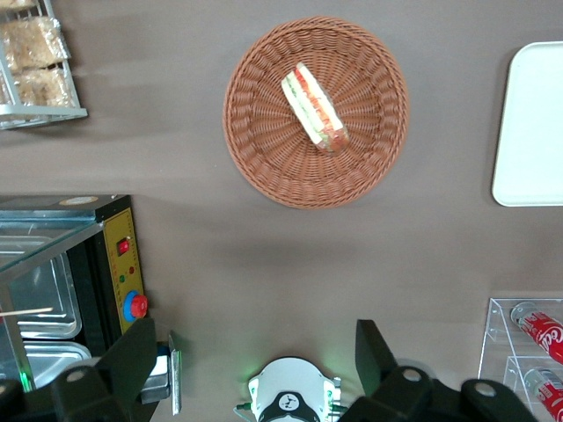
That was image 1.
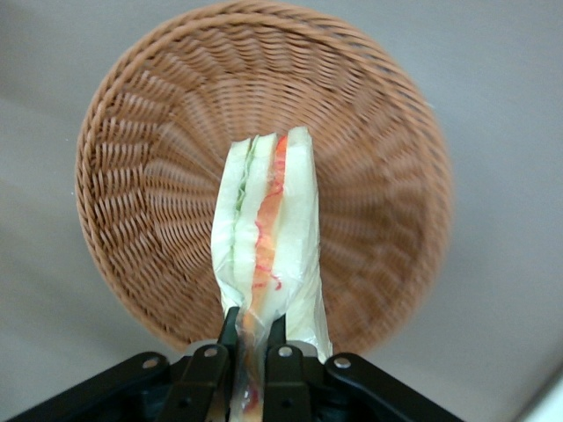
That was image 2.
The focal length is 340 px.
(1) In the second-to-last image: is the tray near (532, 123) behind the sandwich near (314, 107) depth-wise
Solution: Yes
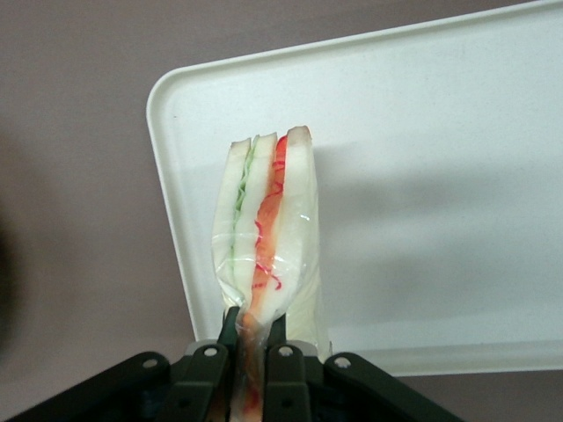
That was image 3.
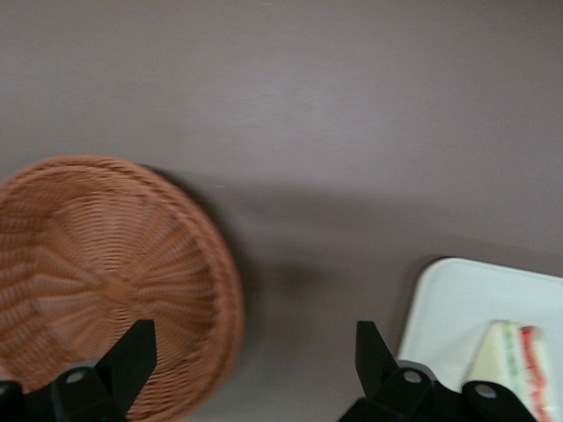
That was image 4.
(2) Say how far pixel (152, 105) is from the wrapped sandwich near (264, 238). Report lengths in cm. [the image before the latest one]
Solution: 16.7
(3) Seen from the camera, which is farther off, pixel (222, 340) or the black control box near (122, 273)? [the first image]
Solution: pixel (222, 340)
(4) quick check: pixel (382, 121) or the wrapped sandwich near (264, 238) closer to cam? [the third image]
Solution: wrapped sandwich near (264, 238)
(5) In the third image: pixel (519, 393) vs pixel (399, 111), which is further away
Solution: pixel (519, 393)
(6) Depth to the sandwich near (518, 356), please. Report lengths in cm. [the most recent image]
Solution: 33.5
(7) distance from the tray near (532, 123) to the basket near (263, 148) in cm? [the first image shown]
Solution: 45.4
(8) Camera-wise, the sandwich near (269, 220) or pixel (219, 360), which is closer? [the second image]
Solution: pixel (219, 360)
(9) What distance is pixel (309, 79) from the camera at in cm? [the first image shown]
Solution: 51.0
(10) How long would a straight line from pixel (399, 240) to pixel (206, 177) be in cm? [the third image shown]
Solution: 16.1
